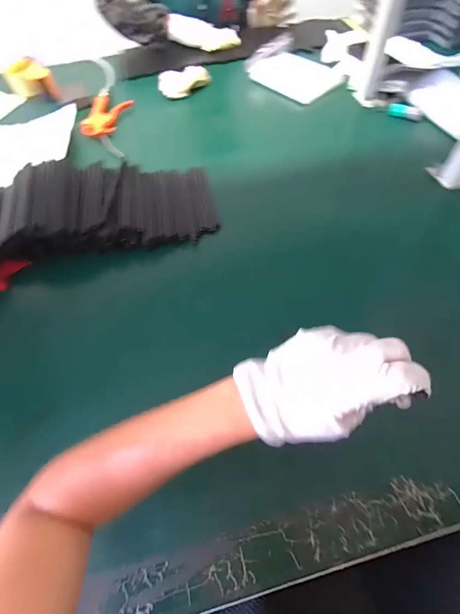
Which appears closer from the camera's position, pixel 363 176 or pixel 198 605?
pixel 198 605

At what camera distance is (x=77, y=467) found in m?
0.24

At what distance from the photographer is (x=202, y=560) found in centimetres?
30.2

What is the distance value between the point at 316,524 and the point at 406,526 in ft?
0.28

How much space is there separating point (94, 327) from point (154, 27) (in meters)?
0.78

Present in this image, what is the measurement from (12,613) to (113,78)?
967 mm

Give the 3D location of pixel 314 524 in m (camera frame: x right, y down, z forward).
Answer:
(0.083, 0.215, 0.308)

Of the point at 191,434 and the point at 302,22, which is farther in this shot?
the point at 302,22

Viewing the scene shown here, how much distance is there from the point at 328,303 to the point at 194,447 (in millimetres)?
605

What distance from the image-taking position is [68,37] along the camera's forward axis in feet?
6.07

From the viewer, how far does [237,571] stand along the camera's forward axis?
292 mm

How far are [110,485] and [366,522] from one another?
0.814 feet

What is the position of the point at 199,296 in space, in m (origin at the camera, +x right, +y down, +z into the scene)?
(-0.074, -0.025, 0.753)

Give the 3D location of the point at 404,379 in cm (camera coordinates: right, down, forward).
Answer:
(11.2, 4.6, 20.1)

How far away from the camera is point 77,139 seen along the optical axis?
0.66m

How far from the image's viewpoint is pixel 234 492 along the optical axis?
1.317ft

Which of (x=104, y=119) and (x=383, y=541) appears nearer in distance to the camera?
(x=383, y=541)

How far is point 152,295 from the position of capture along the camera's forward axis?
669mm

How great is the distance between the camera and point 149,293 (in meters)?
0.66

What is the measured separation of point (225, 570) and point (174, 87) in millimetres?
870

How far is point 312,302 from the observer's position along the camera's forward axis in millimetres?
783

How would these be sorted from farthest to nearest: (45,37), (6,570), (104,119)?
(45,37)
(104,119)
(6,570)

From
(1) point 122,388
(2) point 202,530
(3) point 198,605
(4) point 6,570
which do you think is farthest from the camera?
(1) point 122,388
